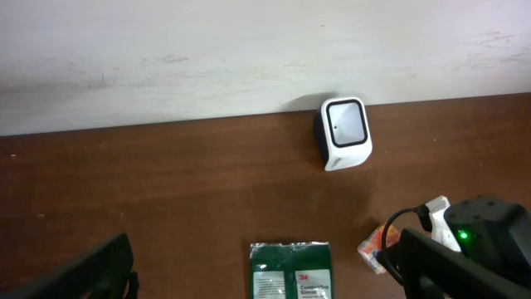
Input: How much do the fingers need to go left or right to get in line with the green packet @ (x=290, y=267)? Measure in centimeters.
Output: 4.0 centimeters right
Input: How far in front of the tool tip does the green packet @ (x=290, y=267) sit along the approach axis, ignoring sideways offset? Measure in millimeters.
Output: 251 millimeters
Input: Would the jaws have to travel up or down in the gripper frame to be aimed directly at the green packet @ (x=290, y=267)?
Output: down
